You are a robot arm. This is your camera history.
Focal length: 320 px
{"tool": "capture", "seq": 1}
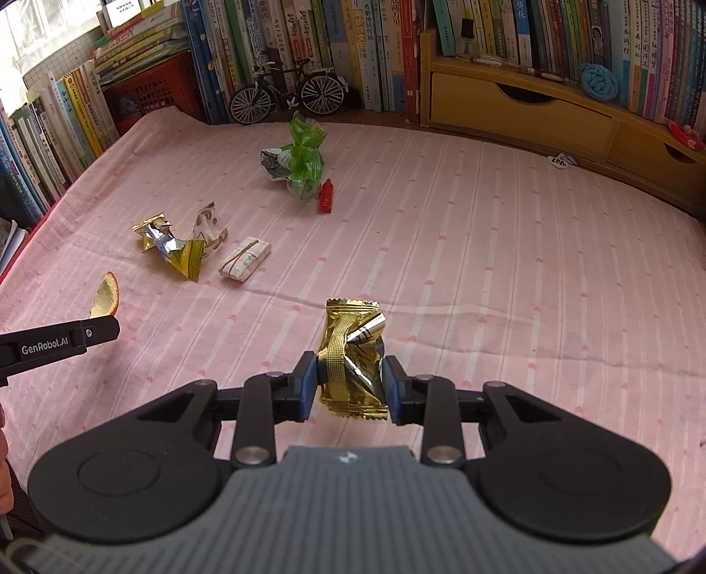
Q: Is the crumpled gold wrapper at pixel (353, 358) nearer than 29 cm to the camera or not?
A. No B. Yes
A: B.
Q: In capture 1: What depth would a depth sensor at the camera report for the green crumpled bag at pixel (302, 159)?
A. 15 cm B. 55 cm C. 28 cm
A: C.
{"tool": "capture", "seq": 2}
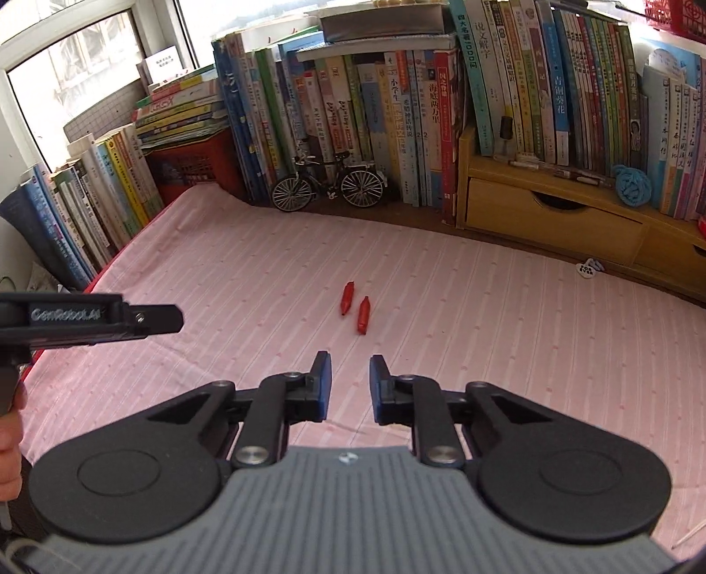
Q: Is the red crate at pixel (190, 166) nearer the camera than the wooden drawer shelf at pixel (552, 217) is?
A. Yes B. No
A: B.
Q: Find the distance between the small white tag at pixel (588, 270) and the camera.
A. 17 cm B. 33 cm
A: B.
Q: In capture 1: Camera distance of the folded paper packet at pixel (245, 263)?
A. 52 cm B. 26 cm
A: B.
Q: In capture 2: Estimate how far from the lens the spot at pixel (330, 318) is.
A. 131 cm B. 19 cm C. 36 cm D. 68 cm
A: C.
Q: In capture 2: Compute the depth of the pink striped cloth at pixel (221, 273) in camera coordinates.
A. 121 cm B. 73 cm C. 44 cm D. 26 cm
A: C.
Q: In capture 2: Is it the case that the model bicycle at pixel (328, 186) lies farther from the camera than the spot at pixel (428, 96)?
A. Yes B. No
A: A.
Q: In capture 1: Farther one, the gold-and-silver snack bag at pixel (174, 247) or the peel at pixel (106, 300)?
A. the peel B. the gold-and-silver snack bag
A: B.
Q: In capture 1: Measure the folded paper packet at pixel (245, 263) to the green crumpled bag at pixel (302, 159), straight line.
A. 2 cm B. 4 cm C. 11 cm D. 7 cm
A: C.
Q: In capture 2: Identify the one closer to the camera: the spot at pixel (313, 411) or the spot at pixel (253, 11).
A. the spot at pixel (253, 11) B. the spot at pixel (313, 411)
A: B.
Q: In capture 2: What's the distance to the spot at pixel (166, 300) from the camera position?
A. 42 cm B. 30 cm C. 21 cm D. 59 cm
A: A.
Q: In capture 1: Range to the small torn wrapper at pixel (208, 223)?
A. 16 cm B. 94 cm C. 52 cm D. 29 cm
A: D.
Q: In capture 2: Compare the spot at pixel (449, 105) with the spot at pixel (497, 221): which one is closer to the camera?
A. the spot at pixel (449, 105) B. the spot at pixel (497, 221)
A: A.
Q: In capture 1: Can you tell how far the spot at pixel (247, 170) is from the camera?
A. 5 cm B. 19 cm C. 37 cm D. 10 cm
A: C.
